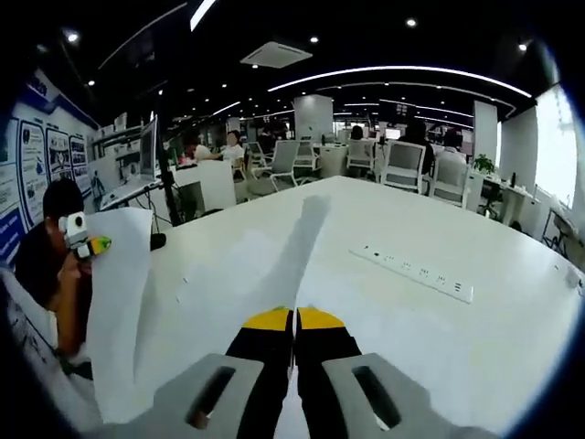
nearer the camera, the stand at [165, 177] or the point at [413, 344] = The point at [413, 344]
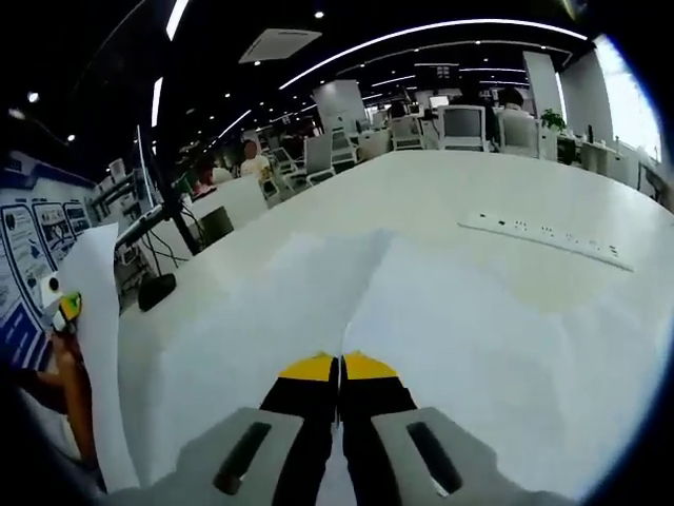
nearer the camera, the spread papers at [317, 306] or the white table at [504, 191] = The spread papers
